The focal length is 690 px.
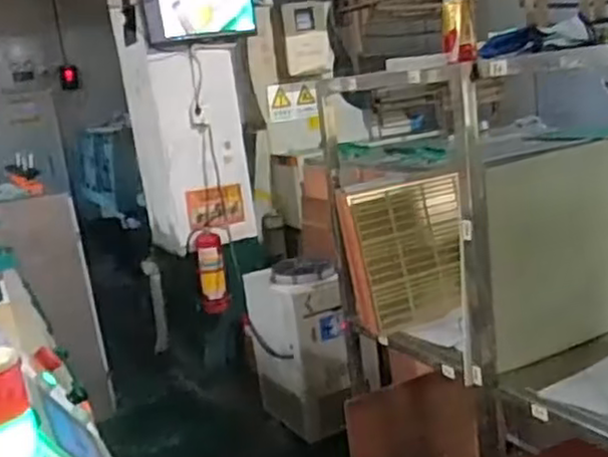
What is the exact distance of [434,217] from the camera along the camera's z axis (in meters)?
2.11

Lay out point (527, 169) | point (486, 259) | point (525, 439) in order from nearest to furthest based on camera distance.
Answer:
point (486, 259)
point (527, 169)
point (525, 439)

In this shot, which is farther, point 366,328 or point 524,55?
point 366,328

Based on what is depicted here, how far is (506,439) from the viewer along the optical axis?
265.0cm

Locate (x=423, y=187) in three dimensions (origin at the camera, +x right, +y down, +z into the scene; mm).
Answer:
(370, -125, 2126)

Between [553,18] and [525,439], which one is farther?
[525,439]

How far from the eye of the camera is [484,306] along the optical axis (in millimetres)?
1579

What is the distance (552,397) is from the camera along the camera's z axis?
146.4cm

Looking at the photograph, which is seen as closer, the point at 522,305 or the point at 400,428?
the point at 522,305

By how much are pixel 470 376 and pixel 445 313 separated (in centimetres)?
47.7

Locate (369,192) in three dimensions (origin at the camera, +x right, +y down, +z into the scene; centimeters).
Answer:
(19.7, -10.6, 206.4)

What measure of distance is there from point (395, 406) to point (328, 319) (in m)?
0.67

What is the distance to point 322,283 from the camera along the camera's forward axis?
2.96 metres

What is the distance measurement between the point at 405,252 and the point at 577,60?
95.7 centimetres

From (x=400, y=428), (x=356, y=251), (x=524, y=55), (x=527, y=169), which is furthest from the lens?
(x=400, y=428)

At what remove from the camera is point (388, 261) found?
203.8cm

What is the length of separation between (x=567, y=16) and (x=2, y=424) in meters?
1.28

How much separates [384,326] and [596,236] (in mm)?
630

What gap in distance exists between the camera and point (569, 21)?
52.41 inches

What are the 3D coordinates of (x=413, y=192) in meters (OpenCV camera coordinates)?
(0.340, -0.110, 2.130)

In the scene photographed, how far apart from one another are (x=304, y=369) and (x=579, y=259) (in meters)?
1.36

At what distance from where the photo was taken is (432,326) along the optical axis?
2.05 metres

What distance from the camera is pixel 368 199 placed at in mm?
2031
